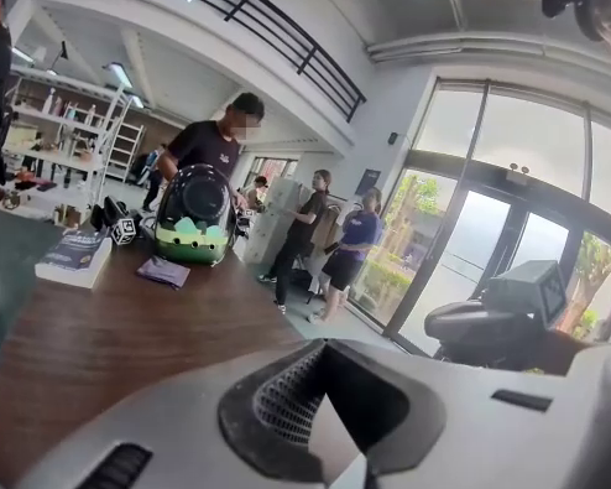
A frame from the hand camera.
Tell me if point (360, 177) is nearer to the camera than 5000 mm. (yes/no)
yes
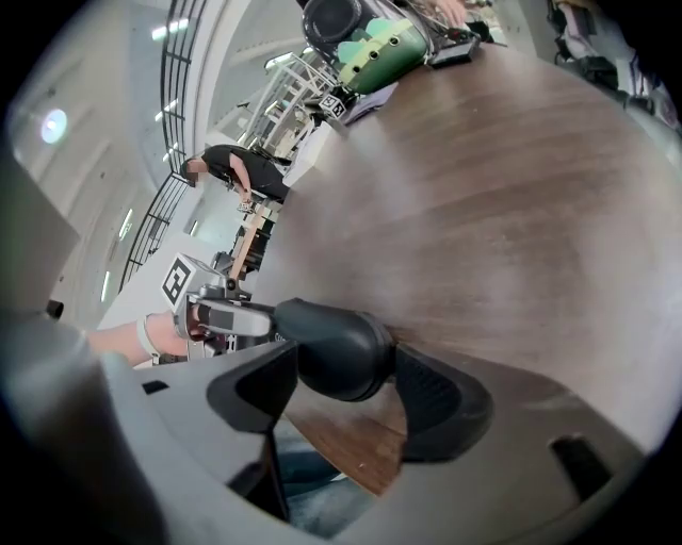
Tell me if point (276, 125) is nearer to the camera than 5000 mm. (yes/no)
yes
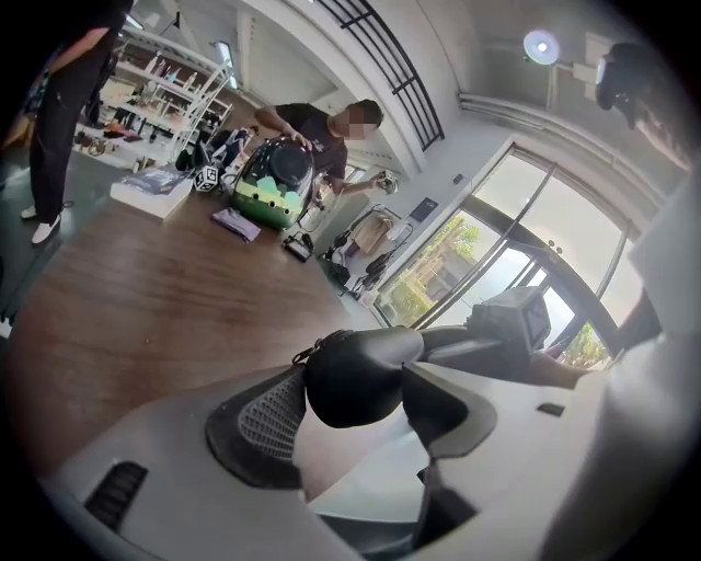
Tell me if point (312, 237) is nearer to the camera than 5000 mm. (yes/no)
yes
